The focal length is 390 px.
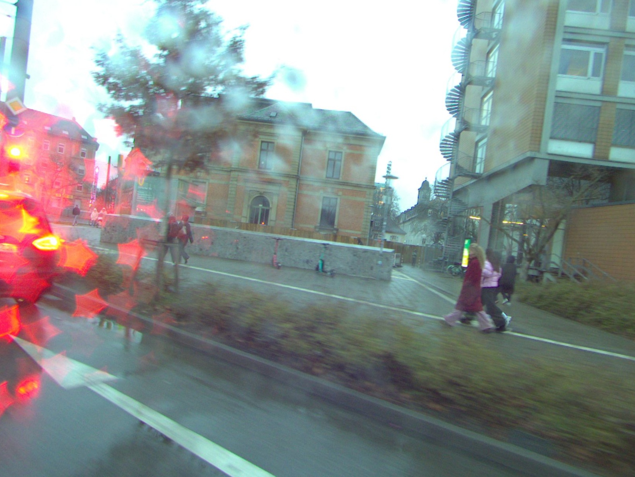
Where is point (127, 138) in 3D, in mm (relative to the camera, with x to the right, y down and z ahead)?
(-3183, -1607, 6577)

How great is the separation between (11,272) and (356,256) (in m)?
13.1

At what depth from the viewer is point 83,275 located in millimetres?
8104

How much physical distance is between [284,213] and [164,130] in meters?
28.9

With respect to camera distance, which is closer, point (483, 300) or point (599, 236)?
point (483, 300)

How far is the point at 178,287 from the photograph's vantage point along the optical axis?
7.65 m

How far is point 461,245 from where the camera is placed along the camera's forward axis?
3144 centimetres

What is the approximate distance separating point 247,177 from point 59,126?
23186 mm

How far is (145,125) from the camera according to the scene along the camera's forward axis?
6.24 metres

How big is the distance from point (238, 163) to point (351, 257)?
2174 centimetres

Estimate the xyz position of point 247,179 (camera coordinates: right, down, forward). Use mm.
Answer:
(-6384, -5155, 35485)

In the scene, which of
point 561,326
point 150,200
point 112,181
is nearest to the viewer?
point 561,326

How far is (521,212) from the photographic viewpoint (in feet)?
64.8

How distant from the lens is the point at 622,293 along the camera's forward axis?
11.5 m

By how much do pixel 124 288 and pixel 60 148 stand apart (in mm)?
7185

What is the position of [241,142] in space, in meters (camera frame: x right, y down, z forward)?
(-1.20, -1.47, 6.24)

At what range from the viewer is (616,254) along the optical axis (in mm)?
20660

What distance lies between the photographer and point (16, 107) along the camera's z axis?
466 inches

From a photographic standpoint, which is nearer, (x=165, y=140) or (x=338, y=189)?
(x=165, y=140)

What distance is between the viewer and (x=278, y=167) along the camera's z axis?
35328 mm

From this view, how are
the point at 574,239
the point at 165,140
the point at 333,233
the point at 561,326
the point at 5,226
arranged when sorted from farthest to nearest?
the point at 333,233 → the point at 574,239 → the point at 561,326 → the point at 165,140 → the point at 5,226

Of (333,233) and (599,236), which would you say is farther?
(333,233)

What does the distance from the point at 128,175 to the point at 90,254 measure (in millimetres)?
13316
